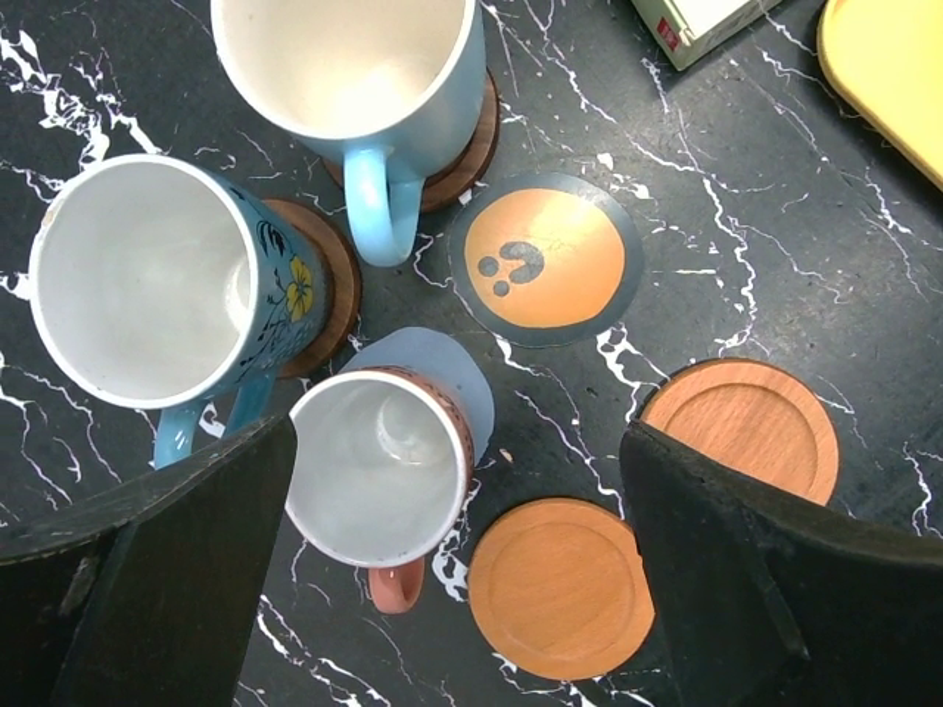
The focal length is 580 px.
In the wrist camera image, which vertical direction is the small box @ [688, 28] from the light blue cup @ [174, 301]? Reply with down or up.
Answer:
up
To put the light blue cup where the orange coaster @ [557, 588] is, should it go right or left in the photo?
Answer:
right
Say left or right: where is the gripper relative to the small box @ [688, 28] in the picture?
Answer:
left
